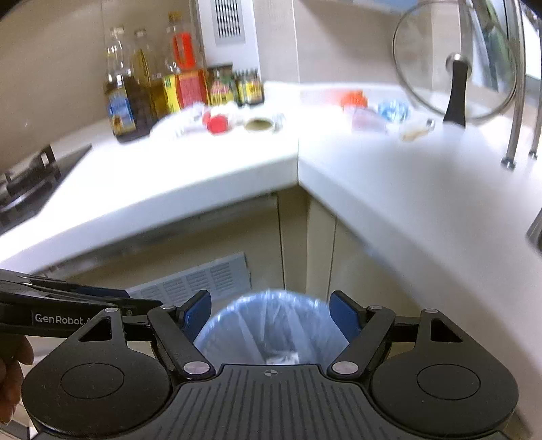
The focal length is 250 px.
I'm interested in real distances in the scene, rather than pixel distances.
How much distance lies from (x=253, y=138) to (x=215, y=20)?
442mm

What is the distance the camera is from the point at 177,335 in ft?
0.232

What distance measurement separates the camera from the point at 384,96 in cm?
51.0

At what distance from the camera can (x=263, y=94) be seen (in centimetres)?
58.8

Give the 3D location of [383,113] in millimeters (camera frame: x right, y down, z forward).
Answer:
(216, -228, 405)

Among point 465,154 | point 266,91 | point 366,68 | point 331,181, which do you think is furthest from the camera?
point 266,91

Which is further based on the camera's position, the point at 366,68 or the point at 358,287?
the point at 366,68

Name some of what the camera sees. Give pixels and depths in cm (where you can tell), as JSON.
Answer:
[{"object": "glass pot lid", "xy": [454, 68]}, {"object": "counter", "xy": [203, 162], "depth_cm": 29.6}, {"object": "stove", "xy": [30, 182]}]

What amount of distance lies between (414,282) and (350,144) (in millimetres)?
212

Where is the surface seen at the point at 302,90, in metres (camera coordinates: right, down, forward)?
(0.066, -0.284, 0.440)

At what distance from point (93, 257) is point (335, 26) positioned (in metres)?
0.603

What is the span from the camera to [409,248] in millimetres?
161

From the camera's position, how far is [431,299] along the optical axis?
148 mm

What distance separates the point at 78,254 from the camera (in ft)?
0.763

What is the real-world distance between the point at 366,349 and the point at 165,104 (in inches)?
25.43

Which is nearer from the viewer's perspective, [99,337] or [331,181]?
[99,337]

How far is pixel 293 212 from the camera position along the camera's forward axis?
362mm

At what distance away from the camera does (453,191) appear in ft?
0.658
